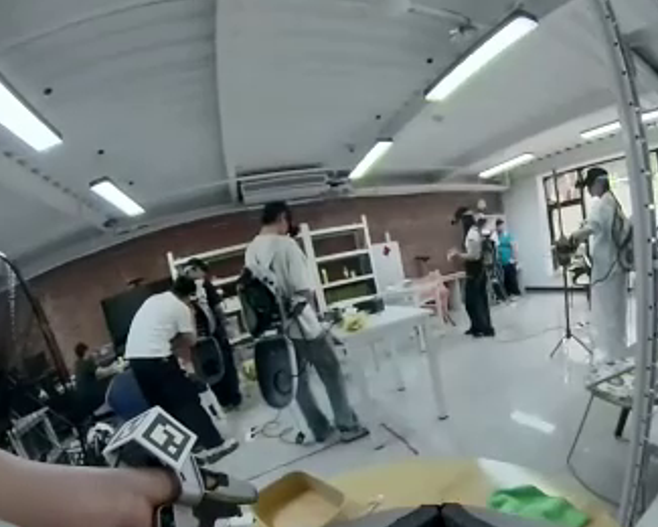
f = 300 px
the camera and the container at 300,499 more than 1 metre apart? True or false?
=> false
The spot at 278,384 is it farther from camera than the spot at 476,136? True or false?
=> false
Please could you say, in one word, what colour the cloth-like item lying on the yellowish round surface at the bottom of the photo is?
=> Green
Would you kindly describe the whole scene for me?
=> Several people are standing or leaning over in a bright room with long ceiling lights, white shelves and a white table. Some of them wear backpack-like gear, and cables run across the shiny floor. In the foreground, an arm and a device with a black-and-white square marker are near a yellowish surface that holds a tan tray and a green item.
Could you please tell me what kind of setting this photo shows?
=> It shows a large indoor room with a glossy pale floor, like a workshop or lab.
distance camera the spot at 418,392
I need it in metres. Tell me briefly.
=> The range from the camera to the spot at 418,392 is 2.39 metres.
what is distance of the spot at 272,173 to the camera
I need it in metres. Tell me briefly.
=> The estimated depth of the spot at 272,173 from the camera is 4.64 metres.
